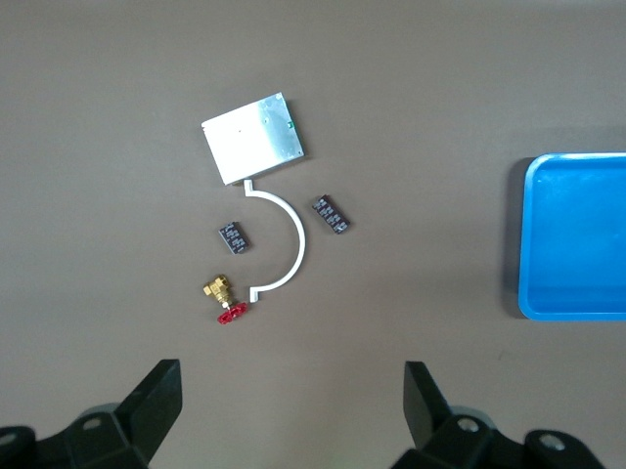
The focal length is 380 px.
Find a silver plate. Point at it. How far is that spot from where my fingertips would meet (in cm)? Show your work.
Where the fingertips would meet: at (292, 381), depth ≈ 16.4 cm
Silver plate: at (252, 139), depth ≈ 57.0 cm
Ahead = object depth - fingertip depth = 57.0 - 16.4 = 40.6 cm
Right of the fingertips ≈ -8.5 cm
Down from the fingertips ≈ -21.2 cm
Total distance = √(ahead² + right² + down²) = √(40.6² + (-8.5)² + (-21.2)²) = 46.6 cm
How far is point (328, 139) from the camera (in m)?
0.601
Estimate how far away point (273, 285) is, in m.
0.611
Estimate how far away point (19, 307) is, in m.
0.650
